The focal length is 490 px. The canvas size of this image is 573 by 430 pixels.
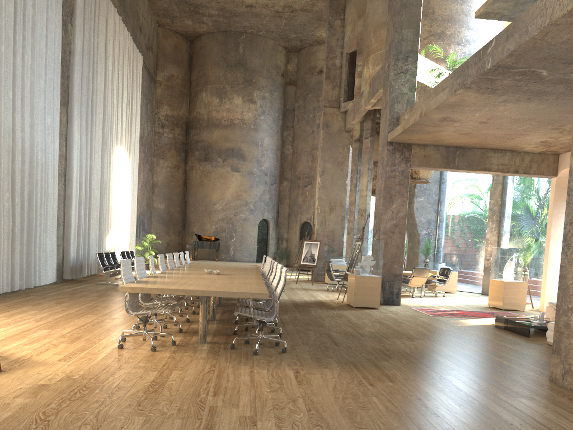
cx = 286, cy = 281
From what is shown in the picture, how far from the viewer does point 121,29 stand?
1681 centimetres

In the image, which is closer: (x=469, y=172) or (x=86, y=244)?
(x=469, y=172)

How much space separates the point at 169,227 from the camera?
2524 centimetres

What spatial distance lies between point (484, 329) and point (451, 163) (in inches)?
186

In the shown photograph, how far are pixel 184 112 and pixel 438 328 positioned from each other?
21.0 m

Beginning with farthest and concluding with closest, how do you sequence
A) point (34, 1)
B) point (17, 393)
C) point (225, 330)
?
point (34, 1), point (225, 330), point (17, 393)

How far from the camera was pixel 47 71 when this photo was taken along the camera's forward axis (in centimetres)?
1100

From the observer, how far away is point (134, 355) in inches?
213

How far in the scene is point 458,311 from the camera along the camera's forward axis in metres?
11.4

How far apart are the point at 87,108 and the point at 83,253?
410 centimetres

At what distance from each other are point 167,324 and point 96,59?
10.7 m

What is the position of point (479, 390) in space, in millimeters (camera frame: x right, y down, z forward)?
(1869, 1053, 4753)

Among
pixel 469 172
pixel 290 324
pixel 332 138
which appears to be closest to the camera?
pixel 290 324

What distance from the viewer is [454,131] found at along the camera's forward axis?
33.7 ft

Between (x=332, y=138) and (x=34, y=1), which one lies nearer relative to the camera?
(x=34, y=1)

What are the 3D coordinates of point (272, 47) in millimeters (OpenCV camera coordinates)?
(-718, -11782, 24751)

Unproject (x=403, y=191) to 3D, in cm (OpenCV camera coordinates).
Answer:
(278, -213, 1167)

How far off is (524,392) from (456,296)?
11.1 meters

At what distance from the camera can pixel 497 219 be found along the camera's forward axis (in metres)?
16.3

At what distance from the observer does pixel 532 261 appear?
3155 cm

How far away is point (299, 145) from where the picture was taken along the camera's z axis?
85.0ft

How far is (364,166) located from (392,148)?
6.25m

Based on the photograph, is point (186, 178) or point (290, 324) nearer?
point (290, 324)
